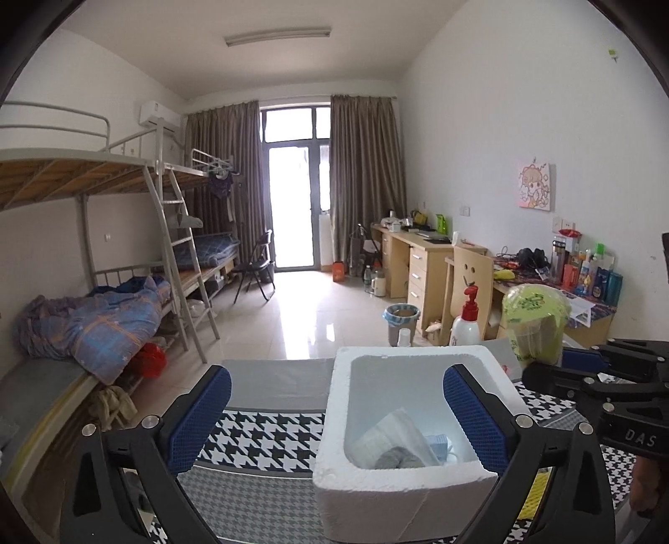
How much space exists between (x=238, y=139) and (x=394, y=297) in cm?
315.5

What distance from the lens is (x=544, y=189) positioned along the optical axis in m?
1.10

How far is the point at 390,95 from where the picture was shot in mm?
3146

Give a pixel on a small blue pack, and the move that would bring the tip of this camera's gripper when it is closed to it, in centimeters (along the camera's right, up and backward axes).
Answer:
(437, 443), offset (12.4, -15.2, -12.9)

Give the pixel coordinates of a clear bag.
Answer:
(393, 435)

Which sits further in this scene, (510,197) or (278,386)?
(510,197)

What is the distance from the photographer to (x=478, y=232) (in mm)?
1941

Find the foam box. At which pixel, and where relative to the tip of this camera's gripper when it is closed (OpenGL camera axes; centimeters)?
[376,498], offset (2.6, -9.8, 0.5)

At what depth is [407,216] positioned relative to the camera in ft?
12.09

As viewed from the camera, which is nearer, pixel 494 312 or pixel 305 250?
pixel 494 312

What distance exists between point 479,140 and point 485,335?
165.4 cm

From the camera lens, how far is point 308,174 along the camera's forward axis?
363.3cm

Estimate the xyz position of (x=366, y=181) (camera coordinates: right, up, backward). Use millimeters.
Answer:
(433, 1626, -3552)

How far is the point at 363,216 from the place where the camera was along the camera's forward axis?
12.163ft

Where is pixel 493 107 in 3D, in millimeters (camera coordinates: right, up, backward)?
(1222, 1432, -1340)

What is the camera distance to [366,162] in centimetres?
346.9

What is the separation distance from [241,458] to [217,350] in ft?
6.01

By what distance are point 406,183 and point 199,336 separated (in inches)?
133.64

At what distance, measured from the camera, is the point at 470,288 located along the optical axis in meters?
0.35

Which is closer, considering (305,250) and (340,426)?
(340,426)
